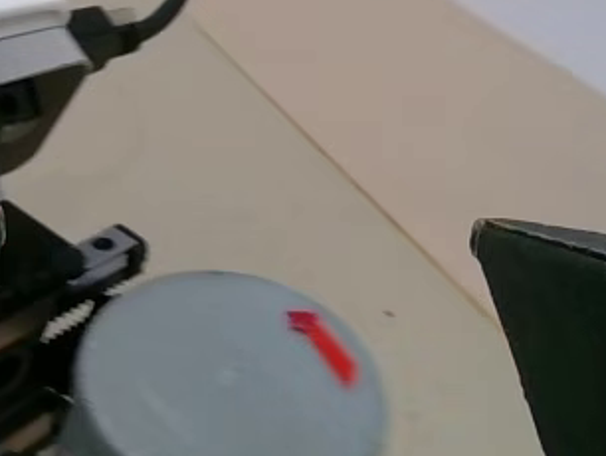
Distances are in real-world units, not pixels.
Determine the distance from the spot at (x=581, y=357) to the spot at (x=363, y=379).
5.3 cm.
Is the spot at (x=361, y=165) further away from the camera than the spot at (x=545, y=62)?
No.
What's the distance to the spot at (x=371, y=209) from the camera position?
47.2 cm.
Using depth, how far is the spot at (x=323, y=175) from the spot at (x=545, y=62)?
45.2 cm.
